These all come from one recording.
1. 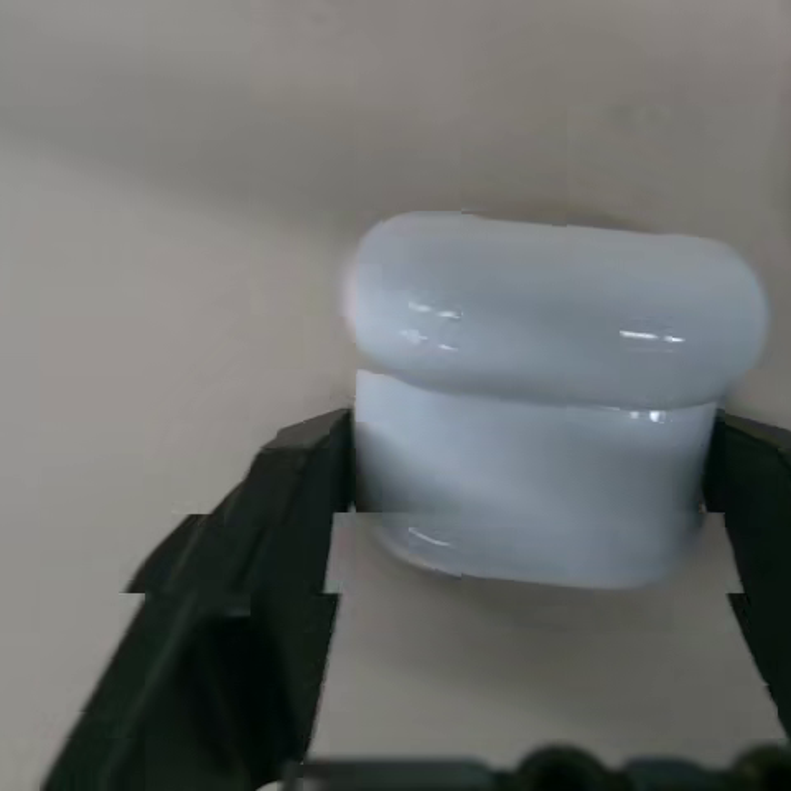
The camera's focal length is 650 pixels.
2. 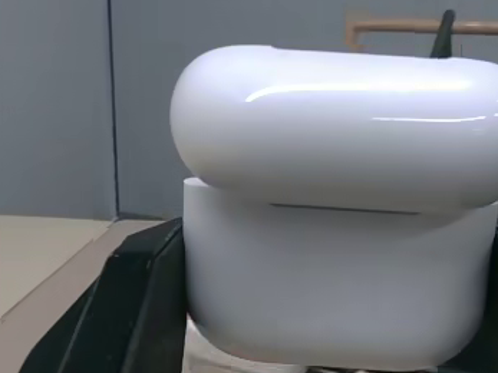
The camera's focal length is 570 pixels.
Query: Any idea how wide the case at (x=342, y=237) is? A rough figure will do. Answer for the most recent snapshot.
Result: 5 cm
